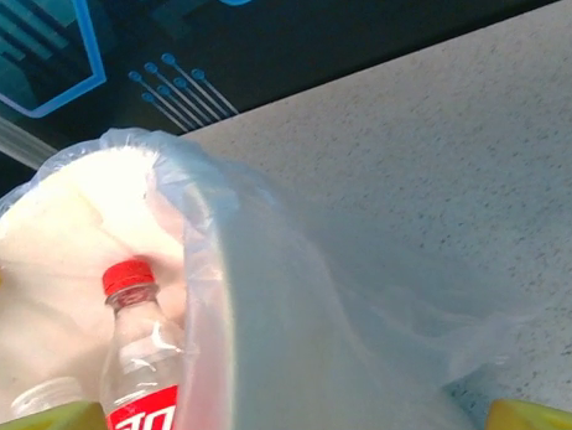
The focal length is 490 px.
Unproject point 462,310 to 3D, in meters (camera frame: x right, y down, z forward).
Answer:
(0.145, 0.078, 0.392)

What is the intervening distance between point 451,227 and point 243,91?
0.376 metres

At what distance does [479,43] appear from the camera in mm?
514

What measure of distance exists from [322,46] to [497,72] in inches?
8.14

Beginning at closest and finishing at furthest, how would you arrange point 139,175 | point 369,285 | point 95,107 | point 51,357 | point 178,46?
1. point 139,175
2. point 51,357
3. point 369,285
4. point 178,46
5. point 95,107

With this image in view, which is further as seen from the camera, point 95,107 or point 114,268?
point 95,107

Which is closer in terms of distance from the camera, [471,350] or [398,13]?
[471,350]

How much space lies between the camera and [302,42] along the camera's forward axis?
59.4 cm

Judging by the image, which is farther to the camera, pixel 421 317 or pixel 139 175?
pixel 421 317

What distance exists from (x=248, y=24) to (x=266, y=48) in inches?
1.54

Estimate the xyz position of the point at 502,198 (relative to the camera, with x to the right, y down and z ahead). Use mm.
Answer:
(186, -14, 418)

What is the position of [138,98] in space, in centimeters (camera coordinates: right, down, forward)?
(-22.5, -17.6, 74.7)

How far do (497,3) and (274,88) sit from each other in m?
0.289

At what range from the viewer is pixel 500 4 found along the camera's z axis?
19.79 inches

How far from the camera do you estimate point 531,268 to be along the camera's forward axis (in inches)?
14.77

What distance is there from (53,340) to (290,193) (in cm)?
32.6

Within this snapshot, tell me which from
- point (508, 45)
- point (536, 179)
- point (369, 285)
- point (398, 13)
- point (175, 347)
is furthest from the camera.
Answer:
point (398, 13)

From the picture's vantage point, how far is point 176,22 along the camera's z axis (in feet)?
1.988

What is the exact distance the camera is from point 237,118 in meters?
0.727

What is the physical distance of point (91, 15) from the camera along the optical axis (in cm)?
62.1

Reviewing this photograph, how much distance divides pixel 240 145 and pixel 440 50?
11.30 inches

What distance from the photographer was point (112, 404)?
0.251 meters

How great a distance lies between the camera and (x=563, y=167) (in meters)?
0.398
